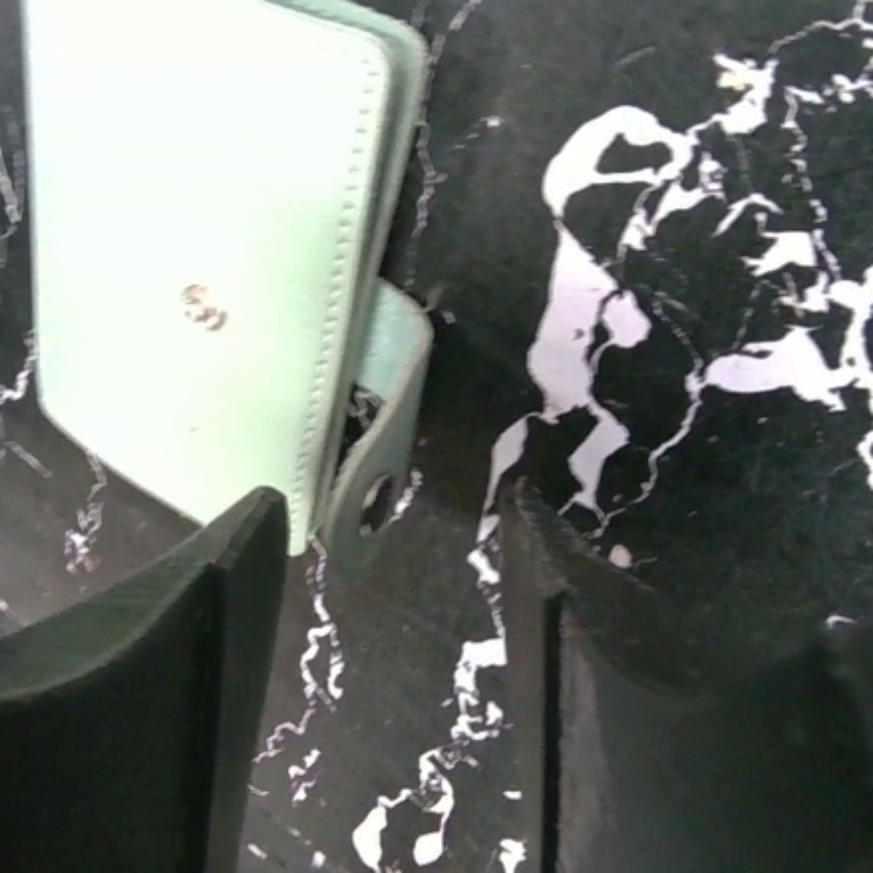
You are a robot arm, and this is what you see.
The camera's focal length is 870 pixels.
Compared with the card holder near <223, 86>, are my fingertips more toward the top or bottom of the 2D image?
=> Bottom.
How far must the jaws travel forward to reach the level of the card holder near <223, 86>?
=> 37 millimetres.
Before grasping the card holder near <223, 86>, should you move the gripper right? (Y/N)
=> N.
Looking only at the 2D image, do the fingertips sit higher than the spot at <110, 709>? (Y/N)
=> Y.
